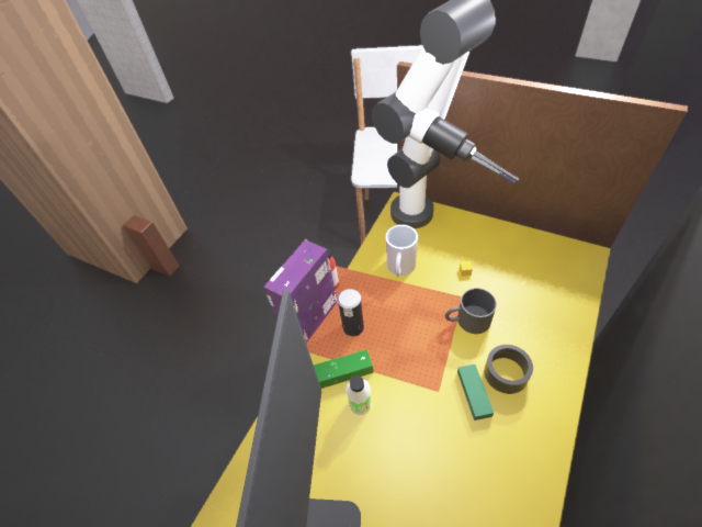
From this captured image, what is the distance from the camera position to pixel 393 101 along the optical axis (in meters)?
0.959

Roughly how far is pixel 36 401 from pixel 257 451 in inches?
77.43

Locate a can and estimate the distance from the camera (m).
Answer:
(351, 312), 1.012 m

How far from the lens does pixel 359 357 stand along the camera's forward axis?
1025 millimetres

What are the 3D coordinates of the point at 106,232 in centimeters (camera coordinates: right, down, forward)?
(-111.8, -14.3, 205.5)

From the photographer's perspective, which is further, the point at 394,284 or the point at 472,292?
the point at 394,284

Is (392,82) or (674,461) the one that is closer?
(674,461)

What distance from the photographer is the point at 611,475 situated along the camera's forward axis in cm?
95.4

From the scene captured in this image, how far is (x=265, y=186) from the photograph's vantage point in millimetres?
2711

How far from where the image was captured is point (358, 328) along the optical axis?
1.075 metres

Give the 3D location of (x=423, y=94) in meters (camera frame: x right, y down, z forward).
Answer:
(0.152, -0.350, 0.934)

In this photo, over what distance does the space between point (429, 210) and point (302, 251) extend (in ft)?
1.539

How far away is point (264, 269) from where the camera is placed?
2.303 metres

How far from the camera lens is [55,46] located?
1.621m

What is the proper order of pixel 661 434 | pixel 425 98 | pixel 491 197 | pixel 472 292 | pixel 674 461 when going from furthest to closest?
pixel 491 197, pixel 472 292, pixel 425 98, pixel 661 434, pixel 674 461

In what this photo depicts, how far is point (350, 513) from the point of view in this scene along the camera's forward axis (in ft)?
2.802

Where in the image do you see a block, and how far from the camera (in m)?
(475, 392), 0.966 m

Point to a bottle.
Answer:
(359, 395)

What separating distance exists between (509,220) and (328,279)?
63.1 centimetres

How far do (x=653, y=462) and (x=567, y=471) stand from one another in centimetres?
15.4

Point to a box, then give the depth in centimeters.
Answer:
(305,287), 98.3 centimeters
